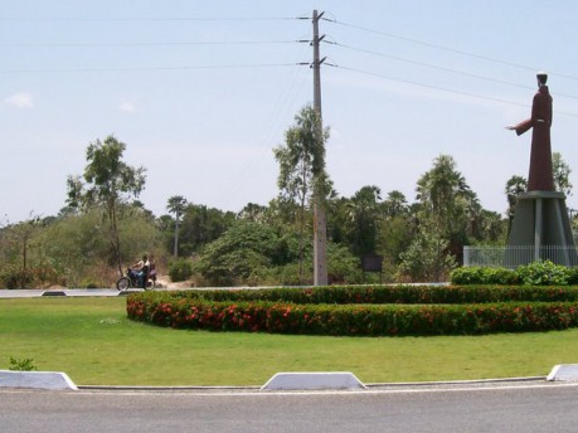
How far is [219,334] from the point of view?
19.8 metres

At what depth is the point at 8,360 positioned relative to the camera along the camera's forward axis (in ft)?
49.9

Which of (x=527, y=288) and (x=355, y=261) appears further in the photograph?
(x=355, y=261)

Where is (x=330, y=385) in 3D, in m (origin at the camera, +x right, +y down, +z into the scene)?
(0.61, 2.48, 12.17)

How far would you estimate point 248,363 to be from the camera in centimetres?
1502

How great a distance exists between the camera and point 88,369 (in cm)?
1428

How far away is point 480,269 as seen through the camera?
31916mm

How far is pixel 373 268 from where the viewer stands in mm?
36731

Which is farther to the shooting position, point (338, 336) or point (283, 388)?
point (338, 336)

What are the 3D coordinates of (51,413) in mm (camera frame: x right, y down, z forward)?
(-2867, 2379, 10283)

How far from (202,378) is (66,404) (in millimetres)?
2848

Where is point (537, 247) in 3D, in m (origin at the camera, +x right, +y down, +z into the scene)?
(9.86, 1.23, 32.43)

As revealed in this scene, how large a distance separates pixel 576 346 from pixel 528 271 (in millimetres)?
12402

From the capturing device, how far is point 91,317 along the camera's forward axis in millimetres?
23117

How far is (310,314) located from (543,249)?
16.3 metres

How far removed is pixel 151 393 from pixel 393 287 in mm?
16126

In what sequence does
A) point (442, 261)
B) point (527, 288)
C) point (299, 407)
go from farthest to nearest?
point (442, 261) → point (527, 288) → point (299, 407)

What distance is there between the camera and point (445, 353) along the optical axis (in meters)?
16.1

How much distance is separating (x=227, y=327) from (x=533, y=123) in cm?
1942

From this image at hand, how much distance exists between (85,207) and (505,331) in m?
33.3

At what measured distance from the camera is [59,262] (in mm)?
44564

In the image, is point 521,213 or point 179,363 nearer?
point 179,363

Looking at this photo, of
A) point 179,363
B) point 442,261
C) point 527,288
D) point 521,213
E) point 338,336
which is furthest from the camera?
point 442,261
